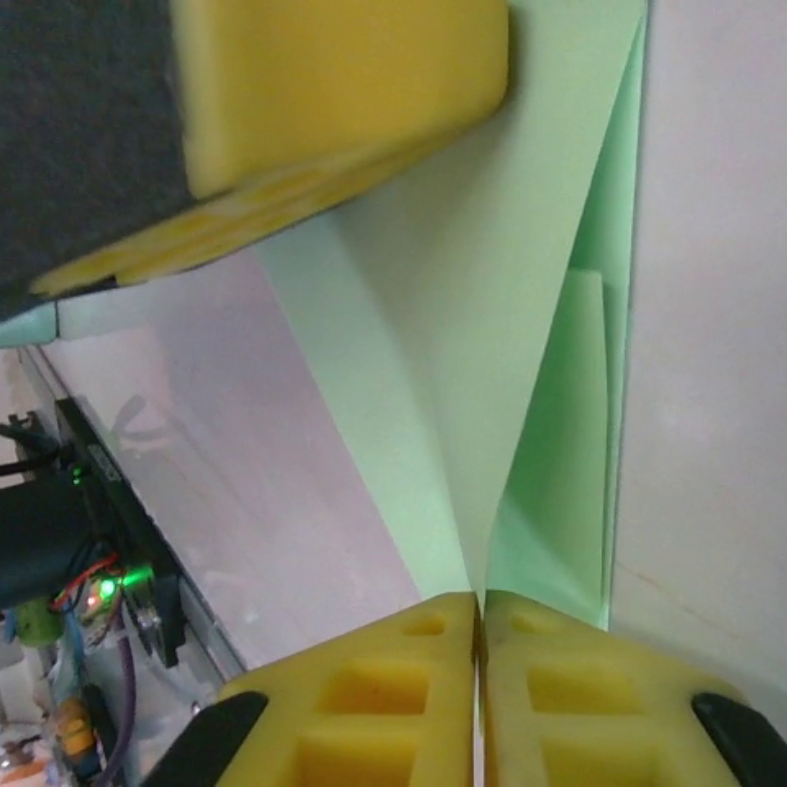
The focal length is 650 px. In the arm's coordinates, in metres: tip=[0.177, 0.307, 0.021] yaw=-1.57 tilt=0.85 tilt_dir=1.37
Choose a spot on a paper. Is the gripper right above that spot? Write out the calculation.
Paper: at (417, 291)
Where the gripper would land: (529, 595)
Gap right in the image ≈ -0.028 m
Gap up in the image ≈ 0.044 m
Image right, in the arm's axes = (cos(yaw), sin(yaw)) = (cos(-1.57), sin(-1.57)) = (0.001, -1.000)
Image up, in the arm's axes = (-sin(yaw), cos(yaw)) = (1.000, 0.001)
Move = gap right × image right + gap up × image up = -0.028 × (0.001, -1.000) + 0.044 × (1.000, 0.001) = (0.044, 0.028) m
New position = tip + move = (0.177, 0.307) + (0.044, 0.028) = (0.221, 0.335) m
Distance to move = √(0.044² + 0.028²) = 0.052 m
Lined up (within 0.02 m)? 0.052 ≥ 0.02, so no
